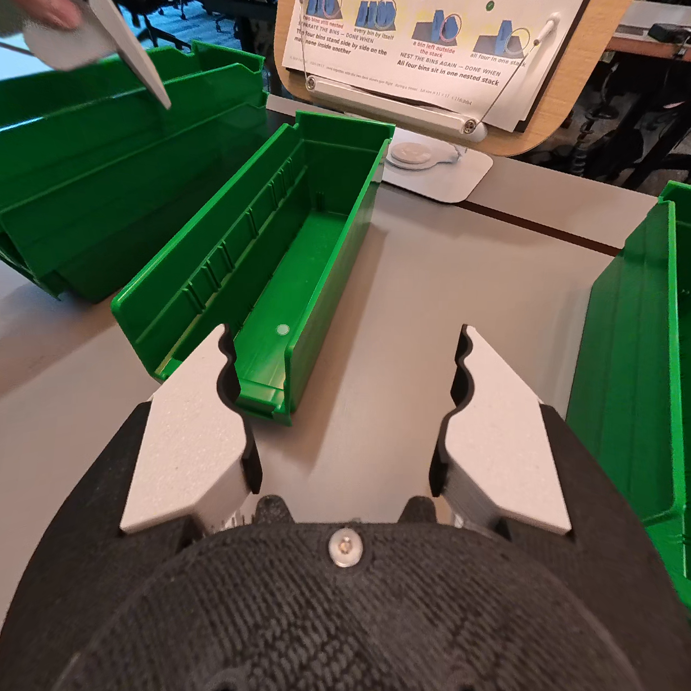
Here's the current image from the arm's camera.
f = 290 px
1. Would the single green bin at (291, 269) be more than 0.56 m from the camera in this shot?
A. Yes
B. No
B
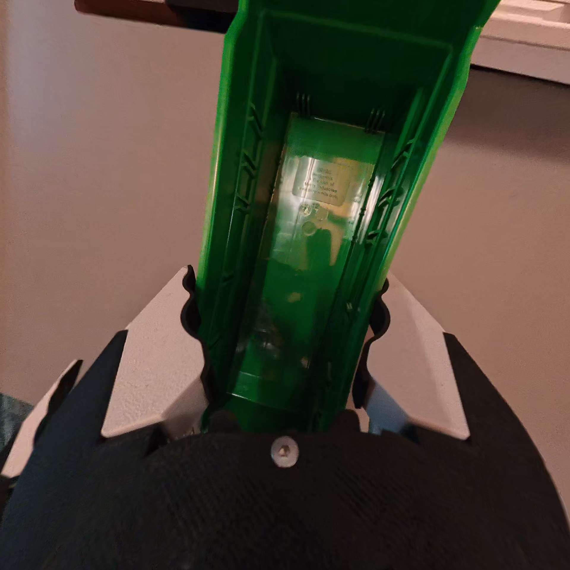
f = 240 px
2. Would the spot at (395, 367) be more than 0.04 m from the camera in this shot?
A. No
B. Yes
B
